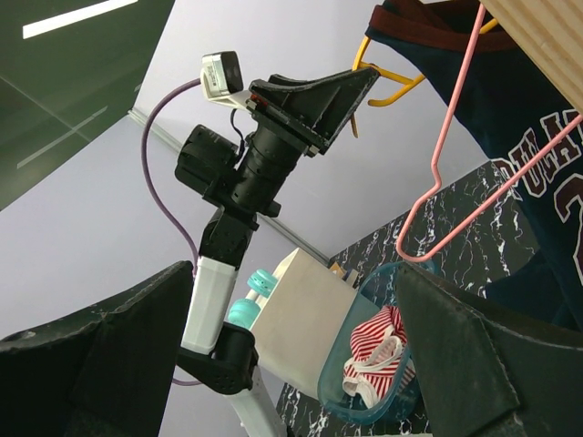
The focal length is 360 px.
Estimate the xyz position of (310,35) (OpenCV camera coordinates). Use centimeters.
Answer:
(3.9, -48.2, 91.5)

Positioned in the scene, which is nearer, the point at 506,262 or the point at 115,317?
the point at 115,317

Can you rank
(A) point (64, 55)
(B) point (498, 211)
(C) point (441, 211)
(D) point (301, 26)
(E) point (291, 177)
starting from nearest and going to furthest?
(B) point (498, 211), (D) point (301, 26), (C) point (441, 211), (E) point (291, 177), (A) point (64, 55)

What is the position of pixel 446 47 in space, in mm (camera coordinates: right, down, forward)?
(134, -155, 313)

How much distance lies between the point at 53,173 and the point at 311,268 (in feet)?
2.644

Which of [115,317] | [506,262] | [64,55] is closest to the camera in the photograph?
[115,317]

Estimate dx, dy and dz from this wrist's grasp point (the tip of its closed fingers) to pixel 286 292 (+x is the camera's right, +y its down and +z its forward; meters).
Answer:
(-0.018, 0.145, 0.685)

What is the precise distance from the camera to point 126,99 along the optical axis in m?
3.086

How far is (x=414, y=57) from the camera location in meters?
0.334

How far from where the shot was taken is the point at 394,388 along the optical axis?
1.988 feet

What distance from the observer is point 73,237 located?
99.6 centimetres

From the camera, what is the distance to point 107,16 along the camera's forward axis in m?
2.611

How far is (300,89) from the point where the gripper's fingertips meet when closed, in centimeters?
25.2

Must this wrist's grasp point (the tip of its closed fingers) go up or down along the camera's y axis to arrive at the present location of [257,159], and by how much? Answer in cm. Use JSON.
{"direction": "up", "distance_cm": 9.0}

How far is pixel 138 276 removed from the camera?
1.042 metres

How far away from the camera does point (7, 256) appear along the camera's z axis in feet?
2.939

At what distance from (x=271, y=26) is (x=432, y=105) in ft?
1.546

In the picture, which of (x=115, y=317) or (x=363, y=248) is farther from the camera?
(x=363, y=248)

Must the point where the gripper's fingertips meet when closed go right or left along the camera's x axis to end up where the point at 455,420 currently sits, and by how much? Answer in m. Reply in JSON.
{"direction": "right", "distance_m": 0.045}

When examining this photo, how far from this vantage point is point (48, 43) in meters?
2.319

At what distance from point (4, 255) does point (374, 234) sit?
1.087 meters

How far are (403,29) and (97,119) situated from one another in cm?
309.9

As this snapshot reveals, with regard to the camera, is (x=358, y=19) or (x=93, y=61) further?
(x=93, y=61)

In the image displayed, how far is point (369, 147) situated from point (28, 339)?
106.5 cm

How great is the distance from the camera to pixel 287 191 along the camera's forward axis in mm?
1295

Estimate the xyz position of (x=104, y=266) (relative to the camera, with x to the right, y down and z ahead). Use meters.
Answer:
(-0.542, 0.124, 1.005)

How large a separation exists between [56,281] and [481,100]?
3.400 feet
